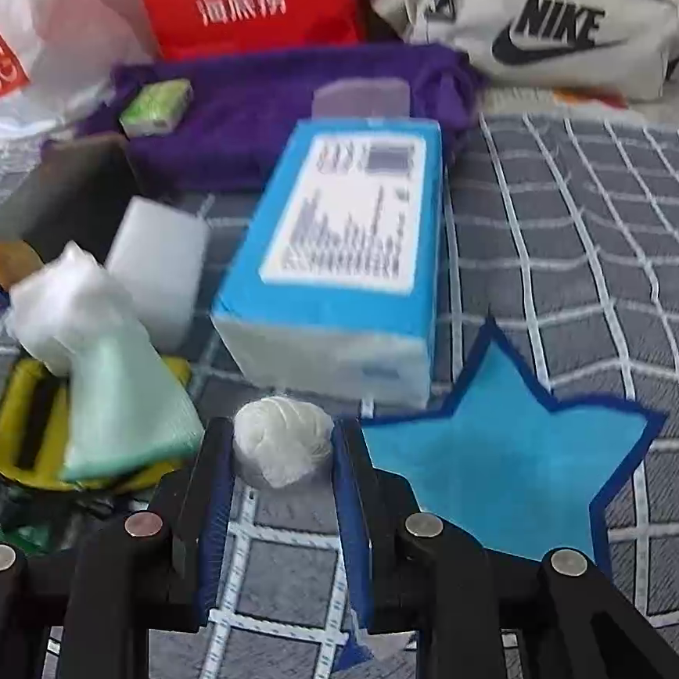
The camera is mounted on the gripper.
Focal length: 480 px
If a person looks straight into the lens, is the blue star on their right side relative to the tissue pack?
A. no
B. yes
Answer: A
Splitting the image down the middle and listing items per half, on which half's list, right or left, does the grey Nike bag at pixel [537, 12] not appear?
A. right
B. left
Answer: B
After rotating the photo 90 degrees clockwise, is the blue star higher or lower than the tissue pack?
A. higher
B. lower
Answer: B
